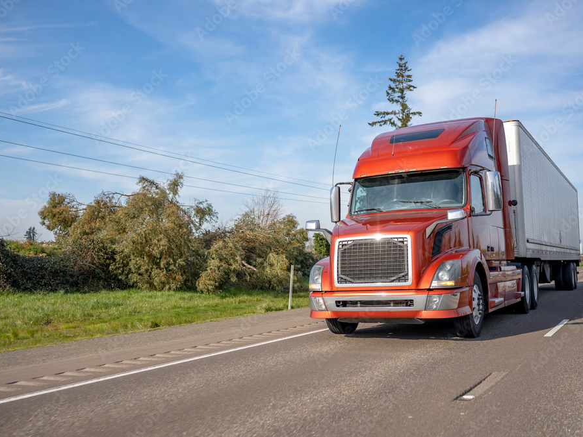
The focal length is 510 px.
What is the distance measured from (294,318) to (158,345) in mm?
4785

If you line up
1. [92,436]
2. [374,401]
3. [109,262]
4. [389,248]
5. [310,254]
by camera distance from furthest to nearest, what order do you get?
[310,254] > [109,262] > [389,248] > [374,401] > [92,436]

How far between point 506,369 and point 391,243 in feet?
8.32

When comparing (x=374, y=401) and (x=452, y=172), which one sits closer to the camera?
(x=374, y=401)

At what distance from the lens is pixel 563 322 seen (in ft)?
34.4

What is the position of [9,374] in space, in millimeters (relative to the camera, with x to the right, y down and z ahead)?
(-3761, 2081, 6824)

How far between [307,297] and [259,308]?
5.82 m

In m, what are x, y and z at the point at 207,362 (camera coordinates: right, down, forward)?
(-1.19, 2.03, 7.15)

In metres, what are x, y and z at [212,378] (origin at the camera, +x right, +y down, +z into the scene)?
(-0.95, 1.92, 6.12)

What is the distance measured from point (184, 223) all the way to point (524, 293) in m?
14.5

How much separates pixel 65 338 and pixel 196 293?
11086 mm

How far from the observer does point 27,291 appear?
63.1 feet

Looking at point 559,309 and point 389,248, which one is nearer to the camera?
point 389,248

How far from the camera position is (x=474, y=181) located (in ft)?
30.6

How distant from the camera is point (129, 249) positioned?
2153 centimetres

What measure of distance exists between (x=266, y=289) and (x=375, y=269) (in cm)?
1699

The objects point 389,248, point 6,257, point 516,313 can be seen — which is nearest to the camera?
point 389,248

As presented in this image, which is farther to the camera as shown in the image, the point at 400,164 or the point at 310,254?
the point at 310,254

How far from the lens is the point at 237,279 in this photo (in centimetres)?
2378

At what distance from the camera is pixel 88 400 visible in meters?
5.24

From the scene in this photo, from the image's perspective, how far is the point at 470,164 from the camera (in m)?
9.34

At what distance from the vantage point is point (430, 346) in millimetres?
7908

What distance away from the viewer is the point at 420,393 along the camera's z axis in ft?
16.8
